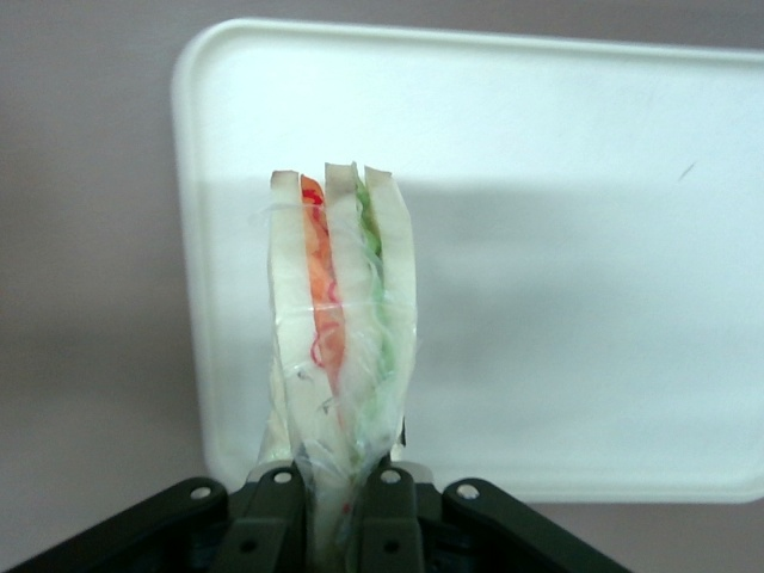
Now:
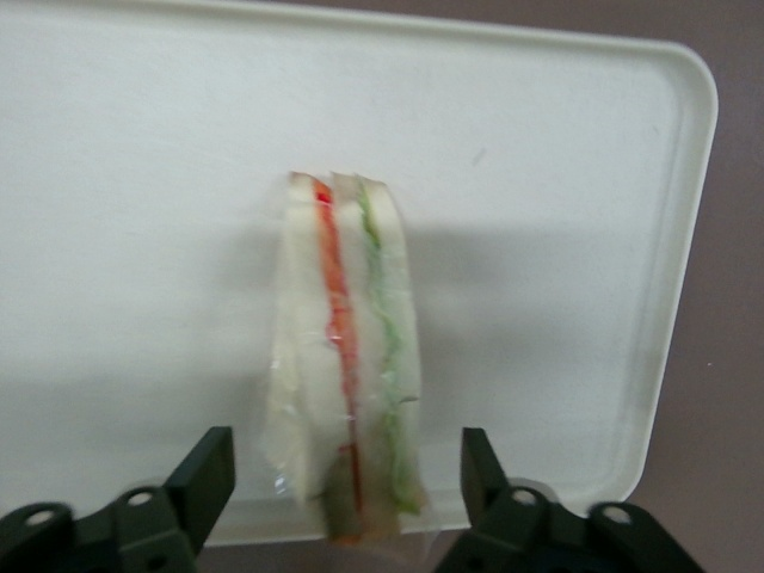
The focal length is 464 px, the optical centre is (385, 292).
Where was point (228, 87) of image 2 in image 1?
[471, 108]
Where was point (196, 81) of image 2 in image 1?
[444, 103]
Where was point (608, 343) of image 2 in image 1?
out of view
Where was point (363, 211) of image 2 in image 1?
moved
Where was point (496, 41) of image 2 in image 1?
[722, 60]
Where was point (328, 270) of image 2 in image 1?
moved
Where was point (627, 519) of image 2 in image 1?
on the gripper
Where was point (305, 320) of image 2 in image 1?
moved
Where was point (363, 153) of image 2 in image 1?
[581, 167]
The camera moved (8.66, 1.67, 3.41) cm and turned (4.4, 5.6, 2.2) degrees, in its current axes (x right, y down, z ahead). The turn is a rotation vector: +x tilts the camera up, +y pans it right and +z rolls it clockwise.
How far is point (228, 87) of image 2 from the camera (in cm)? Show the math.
Same point in image 1: (471, 108)
Lens distortion: small
Corrected for the turn = (471, 108) rotated by (-4.4, -5.6, -2.2) degrees = (417, 148)
Parallax in x = 417 − 228 = 189 px
Pixels from centre = 417 − 385 = 32 px
Depth = (focal length × move right − pixels from centre × move ahead) / parallax = (464 × 8.66 − 32 × 3.41) / 189 = (4018.24 − 109.12) / 189 = 3909.12 / 189 = 20.7 cm
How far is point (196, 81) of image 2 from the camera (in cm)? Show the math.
Same point in image 1: (444, 103)
Lens distortion: small
Corrected for the turn = (444, 103) rotated by (-4.4, -5.6, -2.2) degrees = (391, 143)
Parallax in x = 391 − 196 = 195 px
Pixels from centre = 391 − 385 = 6 px
Depth = (focal length × move right − pixels from centre × move ahead) / parallax = (464 × 8.66 − 6 × 3.41) / 195 = (4018.24 − 20.46) / 195 = 3997.78 / 195 = 20.5 cm
